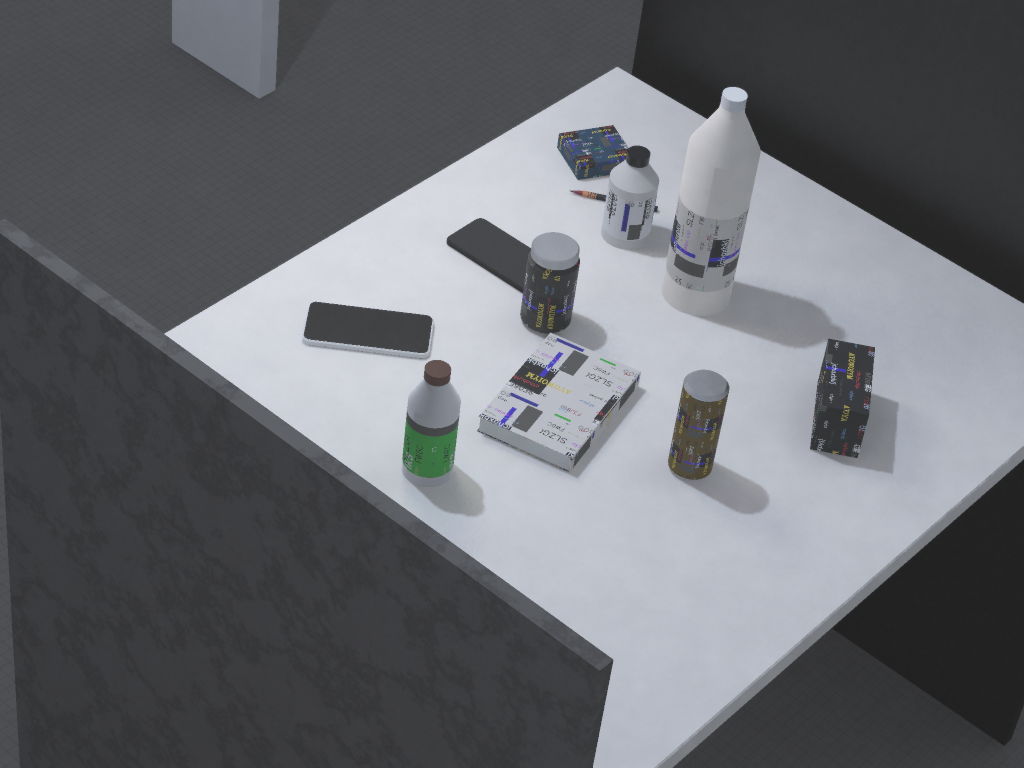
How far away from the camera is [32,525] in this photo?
2884 mm

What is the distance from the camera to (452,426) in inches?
108.44

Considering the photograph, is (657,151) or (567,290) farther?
(657,151)

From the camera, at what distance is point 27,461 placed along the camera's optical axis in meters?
2.82

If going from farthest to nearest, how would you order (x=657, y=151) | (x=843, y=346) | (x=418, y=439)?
1. (x=657, y=151)
2. (x=843, y=346)
3. (x=418, y=439)

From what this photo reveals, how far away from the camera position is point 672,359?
3.01 meters

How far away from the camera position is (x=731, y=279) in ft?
10.06

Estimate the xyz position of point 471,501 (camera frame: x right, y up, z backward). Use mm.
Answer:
(-46, -135, -2795)

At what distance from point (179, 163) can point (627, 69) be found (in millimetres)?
950

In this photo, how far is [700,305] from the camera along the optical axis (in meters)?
3.07

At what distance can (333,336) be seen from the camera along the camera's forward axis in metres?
2.97

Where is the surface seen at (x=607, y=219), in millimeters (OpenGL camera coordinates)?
(123, 212, -3152)

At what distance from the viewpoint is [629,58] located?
16.113 feet

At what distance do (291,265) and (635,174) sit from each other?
1.479ft

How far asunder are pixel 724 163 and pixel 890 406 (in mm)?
365

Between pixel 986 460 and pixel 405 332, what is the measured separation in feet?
2.36

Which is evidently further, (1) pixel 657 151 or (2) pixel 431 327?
(1) pixel 657 151
